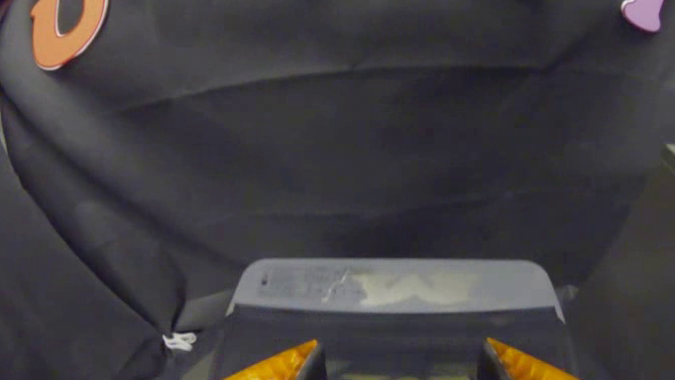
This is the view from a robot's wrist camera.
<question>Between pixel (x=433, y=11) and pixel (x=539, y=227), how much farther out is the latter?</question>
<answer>approximately 0.258 metres</answer>
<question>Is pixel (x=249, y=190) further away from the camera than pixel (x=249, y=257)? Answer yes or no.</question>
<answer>no</answer>
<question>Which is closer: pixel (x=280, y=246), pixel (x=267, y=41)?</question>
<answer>pixel (x=267, y=41)</answer>
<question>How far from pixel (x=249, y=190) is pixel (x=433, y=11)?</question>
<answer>approximately 0.469 metres</answer>
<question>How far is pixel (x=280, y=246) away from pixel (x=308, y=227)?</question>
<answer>approximately 0.101 metres</answer>
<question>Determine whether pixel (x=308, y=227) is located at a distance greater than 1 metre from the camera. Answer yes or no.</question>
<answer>no</answer>
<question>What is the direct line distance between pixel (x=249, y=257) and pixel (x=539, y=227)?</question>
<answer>approximately 0.683 metres</answer>
